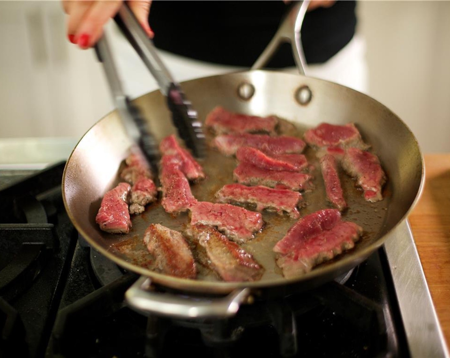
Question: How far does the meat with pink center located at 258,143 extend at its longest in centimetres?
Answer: 9.0 cm

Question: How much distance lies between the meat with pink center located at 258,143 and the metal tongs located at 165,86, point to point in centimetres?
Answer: 11.9 cm

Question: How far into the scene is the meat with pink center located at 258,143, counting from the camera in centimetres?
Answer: 69.5 cm

